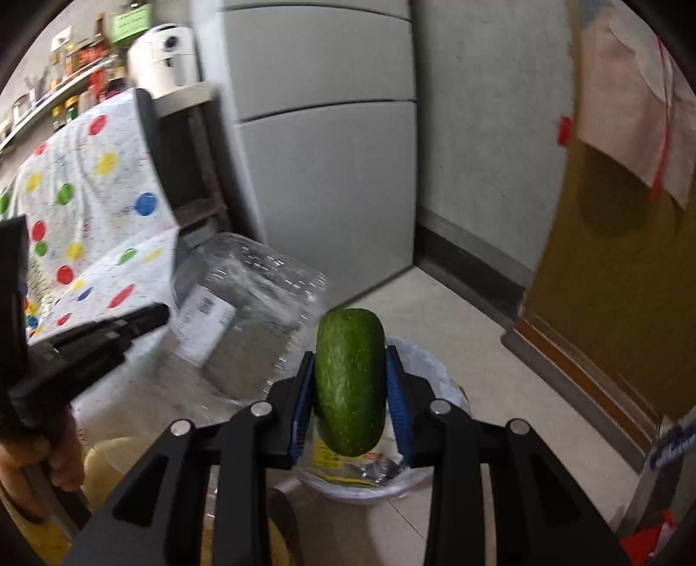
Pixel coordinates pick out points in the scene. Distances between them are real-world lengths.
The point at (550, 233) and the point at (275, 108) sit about 27 in from each other.
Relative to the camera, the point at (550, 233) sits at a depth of 20 in.
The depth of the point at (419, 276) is 38 in.
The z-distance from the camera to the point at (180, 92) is 15 in.
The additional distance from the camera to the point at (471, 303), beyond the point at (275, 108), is 16 in.
